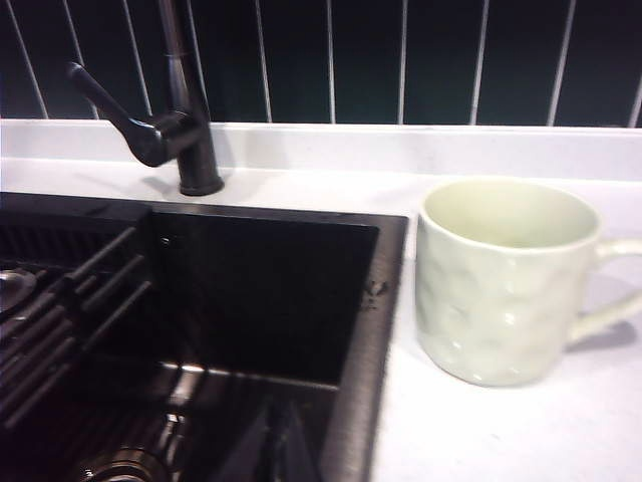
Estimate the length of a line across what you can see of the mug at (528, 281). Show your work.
Actual size ≈ 11.4 cm
Endpoints: (528, 182), (528, 383)
Apparent size = 383 - 182 = 201 px
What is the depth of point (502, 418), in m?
0.24
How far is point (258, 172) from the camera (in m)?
0.56
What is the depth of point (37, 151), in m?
0.61
